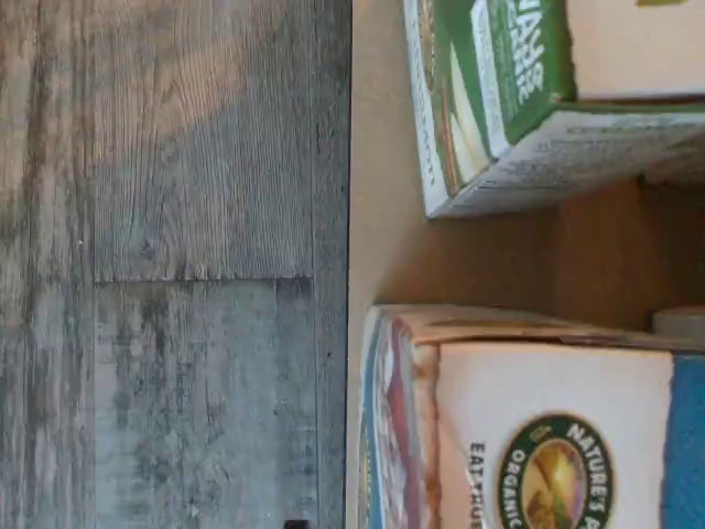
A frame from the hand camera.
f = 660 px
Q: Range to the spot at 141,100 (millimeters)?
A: Looks like 407 millimeters.
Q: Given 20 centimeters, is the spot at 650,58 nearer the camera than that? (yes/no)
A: Yes.
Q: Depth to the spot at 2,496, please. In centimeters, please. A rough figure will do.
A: Estimated at 40 centimeters.
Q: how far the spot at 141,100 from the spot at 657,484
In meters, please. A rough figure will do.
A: Around 0.37 meters, point to point.
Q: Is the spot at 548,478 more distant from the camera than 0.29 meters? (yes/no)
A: No.
